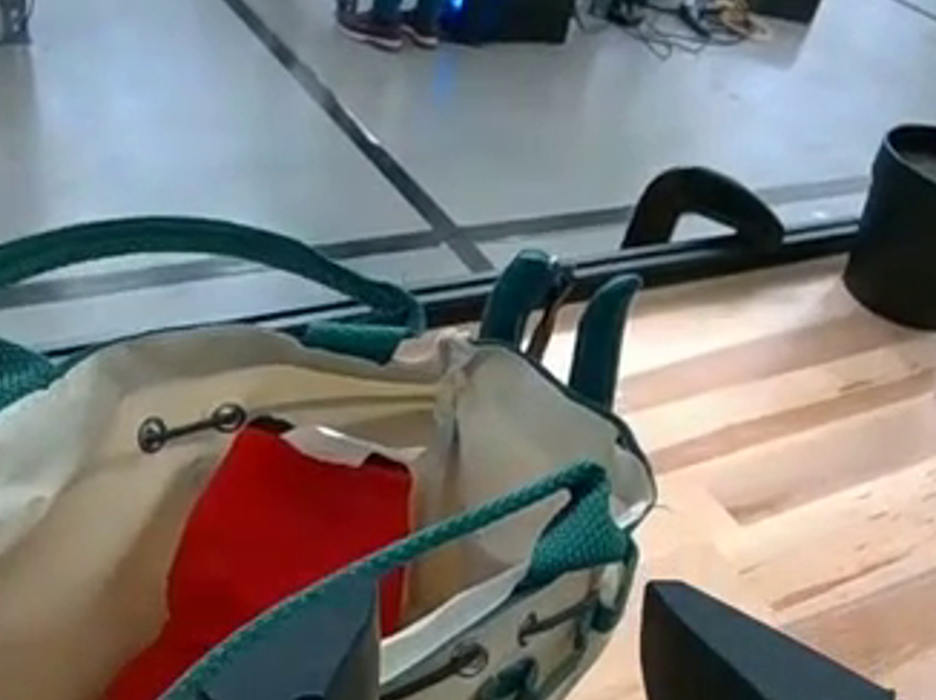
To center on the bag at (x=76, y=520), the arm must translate left.
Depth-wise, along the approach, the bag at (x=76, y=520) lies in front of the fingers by 13.5 cm.
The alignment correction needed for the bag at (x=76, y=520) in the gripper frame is 10.4 cm left and 4.4 cm down.
